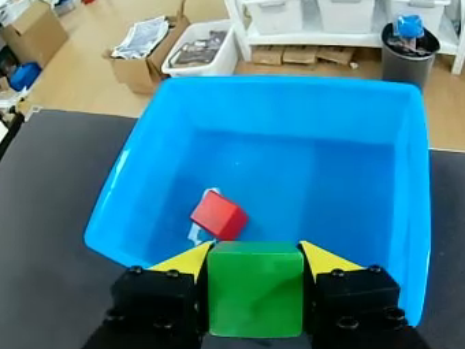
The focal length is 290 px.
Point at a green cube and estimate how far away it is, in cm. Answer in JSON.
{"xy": [255, 289], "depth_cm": 9.0}
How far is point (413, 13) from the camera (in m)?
1.045
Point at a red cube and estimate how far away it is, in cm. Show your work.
Location: (218, 216)
Opposite edges: (198, 202), (242, 231)
Span in the image = sqrt((242 - 198)**2 + (231 - 202)**2) = 53 px
True span ~ 4.1 cm
Distance = focal length * true span / span in the image = 290 * 4.1 / 53 = 22.4 cm
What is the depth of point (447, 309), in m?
0.155
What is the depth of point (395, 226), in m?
0.196
